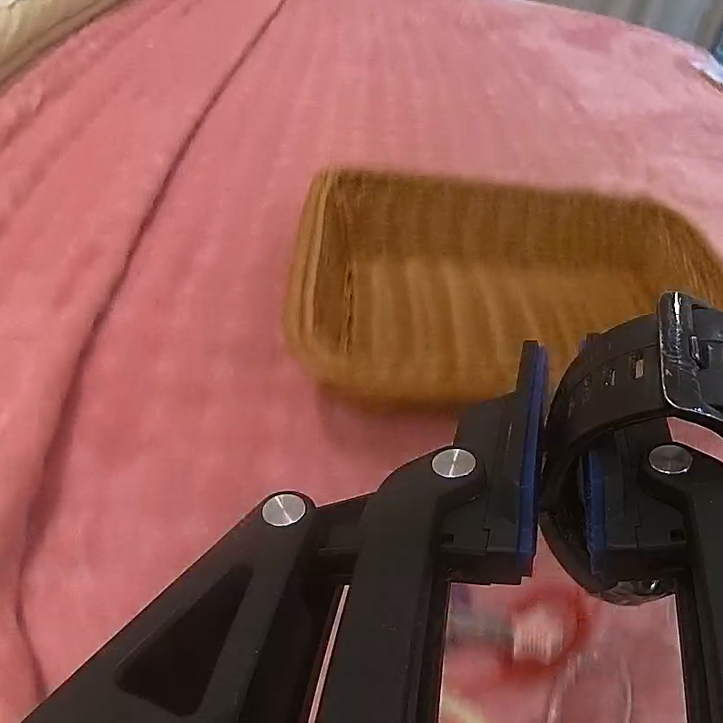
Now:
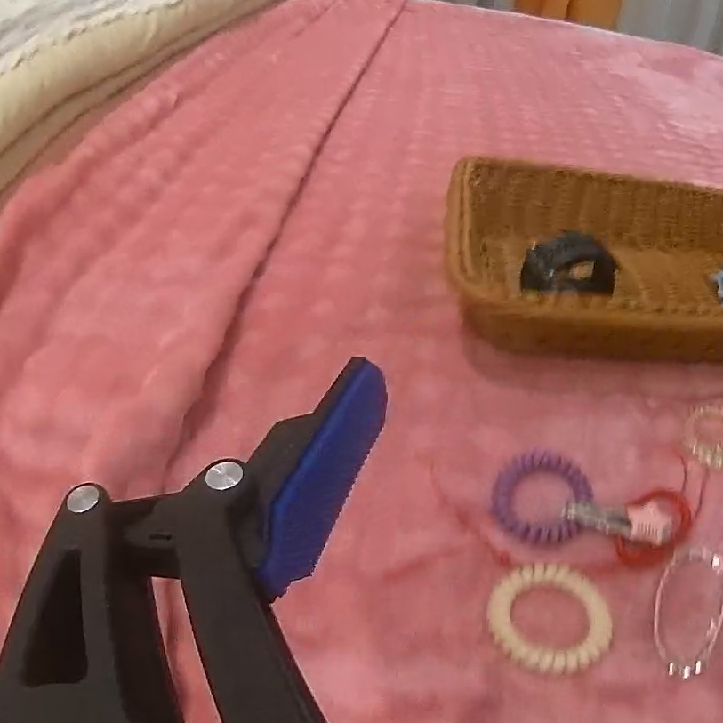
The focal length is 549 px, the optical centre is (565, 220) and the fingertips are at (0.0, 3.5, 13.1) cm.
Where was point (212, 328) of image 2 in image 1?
[48, 401]
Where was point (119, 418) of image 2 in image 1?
out of view
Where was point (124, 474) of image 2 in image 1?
out of view
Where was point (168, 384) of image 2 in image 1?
[8, 475]
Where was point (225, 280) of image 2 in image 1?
[60, 338]
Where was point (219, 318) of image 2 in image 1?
[54, 387]
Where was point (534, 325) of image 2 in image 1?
[393, 385]
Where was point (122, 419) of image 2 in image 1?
out of view
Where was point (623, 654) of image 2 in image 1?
out of view
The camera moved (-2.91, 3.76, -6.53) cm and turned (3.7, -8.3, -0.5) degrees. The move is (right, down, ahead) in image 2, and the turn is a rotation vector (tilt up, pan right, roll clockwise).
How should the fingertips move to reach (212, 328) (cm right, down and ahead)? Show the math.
Same point in image 1: (48, 401)
Lens distortion: too large to triangulate
Estimated depth ≈ 25.8 cm
Right of the camera ≈ -19.8 cm
Down from the camera ≈ 6.1 cm
From the fingertips = (right, down, depth) - fingertips = (-19.8, 6.1, 25.8) - (0.0, 3.5, 13.1) = (-19.8, 2.6, 12.7) cm
Is that point where the fingertips would close? no
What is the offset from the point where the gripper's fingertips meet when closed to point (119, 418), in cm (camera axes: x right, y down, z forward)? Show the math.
Same point in image 1: out of view, so can't triangulate
Estimated depth ≈ 17.7 cm
Right of the camera ≈ -20.5 cm
Down from the camera ≈ 9.1 cm
From the fingertips = (right, down, depth) - fingertips = (-20.5, 9.1, 17.7) - (0.0, 3.5, 13.1) = (-20.5, 5.6, 4.6) cm
Is that point where the fingertips would close? no
